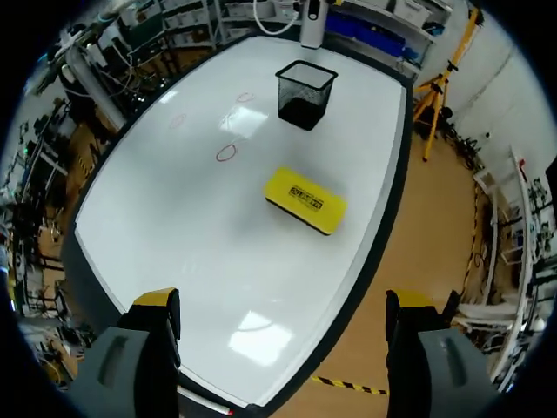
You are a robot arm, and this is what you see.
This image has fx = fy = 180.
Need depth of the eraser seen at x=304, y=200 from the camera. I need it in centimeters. 23.7 cm.
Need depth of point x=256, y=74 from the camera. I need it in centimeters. 36.0 cm.
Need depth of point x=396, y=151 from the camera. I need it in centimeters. 30.1 cm.
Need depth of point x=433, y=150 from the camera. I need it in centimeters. 129.2 cm.
